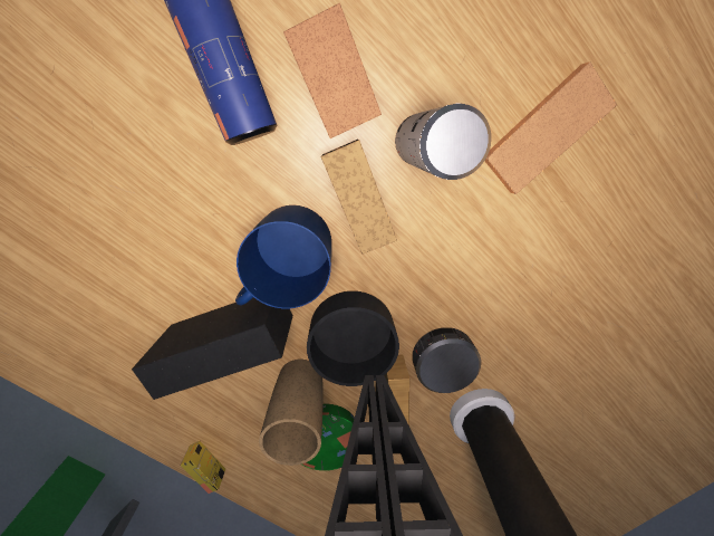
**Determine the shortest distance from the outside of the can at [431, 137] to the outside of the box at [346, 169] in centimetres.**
3.5 cm

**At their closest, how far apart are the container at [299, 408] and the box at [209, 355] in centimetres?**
5.9 cm

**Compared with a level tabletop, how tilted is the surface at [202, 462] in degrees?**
89°

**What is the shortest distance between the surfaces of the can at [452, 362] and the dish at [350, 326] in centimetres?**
3.3 cm

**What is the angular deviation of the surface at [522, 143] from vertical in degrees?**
90°

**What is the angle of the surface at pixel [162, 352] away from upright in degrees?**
0°

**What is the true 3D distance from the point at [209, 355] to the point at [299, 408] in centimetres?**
11.3 cm

